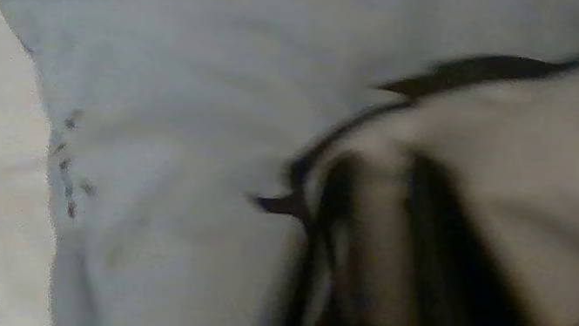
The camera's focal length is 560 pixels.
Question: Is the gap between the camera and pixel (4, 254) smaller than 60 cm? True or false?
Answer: True.

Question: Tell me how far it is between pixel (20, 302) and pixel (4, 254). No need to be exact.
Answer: 4 cm.

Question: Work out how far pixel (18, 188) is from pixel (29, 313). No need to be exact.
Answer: 9 cm.

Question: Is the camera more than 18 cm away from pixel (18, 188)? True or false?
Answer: True.

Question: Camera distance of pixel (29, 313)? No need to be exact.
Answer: 34 cm.

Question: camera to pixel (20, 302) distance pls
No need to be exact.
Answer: 35 cm.

